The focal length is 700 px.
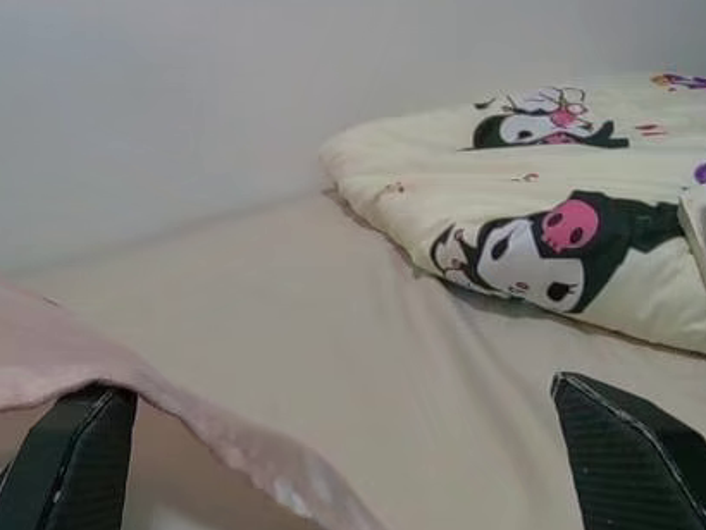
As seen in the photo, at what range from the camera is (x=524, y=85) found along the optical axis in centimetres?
102.4

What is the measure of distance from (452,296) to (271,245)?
0.279 metres

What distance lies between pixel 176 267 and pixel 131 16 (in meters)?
0.334

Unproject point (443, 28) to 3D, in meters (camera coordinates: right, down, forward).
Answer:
(0.122, -0.323, 0.976)

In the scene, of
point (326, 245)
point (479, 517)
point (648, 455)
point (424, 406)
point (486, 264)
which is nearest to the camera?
point (648, 455)

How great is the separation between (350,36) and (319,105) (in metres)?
0.099

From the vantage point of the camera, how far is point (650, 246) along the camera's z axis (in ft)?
1.705

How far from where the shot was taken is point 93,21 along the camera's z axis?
87.5cm

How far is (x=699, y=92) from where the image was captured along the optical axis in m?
0.896

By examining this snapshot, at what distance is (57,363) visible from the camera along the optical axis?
0.103m

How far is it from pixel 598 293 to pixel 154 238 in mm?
647

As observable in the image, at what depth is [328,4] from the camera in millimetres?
932

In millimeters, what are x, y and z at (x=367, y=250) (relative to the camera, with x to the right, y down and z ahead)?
(15, -16, 793)

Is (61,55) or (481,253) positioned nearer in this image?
(481,253)

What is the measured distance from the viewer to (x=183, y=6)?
2.934 ft

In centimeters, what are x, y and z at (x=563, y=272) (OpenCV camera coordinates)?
(16.3, 0.7, 55.3)

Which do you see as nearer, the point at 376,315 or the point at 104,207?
the point at 376,315

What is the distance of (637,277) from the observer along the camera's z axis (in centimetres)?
52.1

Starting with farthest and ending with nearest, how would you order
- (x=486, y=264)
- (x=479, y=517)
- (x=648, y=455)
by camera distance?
1. (x=486, y=264)
2. (x=479, y=517)
3. (x=648, y=455)

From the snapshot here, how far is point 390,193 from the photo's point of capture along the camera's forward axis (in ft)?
2.600

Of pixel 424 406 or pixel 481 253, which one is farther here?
pixel 481 253

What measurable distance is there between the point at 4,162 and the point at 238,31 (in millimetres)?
361

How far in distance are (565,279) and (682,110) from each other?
16.39 inches
